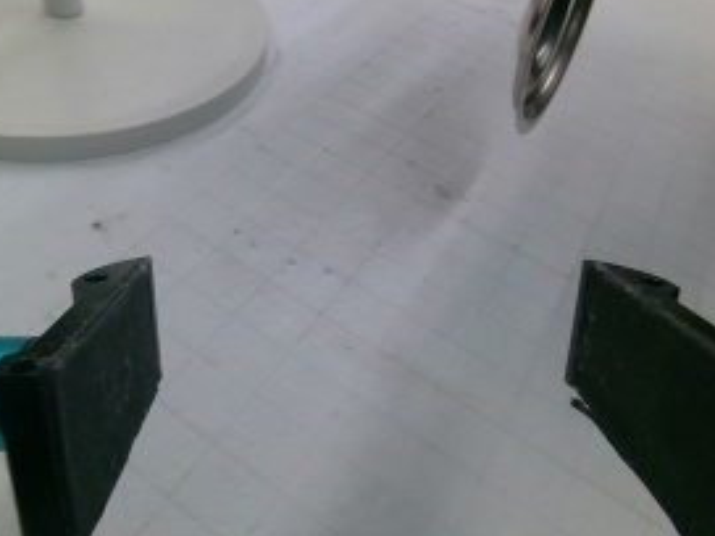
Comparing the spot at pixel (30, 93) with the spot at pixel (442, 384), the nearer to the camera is the spot at pixel (442, 384).
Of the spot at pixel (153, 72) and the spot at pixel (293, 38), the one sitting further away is the spot at pixel (293, 38).
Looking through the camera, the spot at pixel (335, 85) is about 29.7 centimetres away.
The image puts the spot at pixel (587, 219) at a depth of 26.7 centimetres.
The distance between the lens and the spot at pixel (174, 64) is 26.6 centimetres.
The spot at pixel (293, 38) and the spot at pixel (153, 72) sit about 9.4 centimetres from each other.
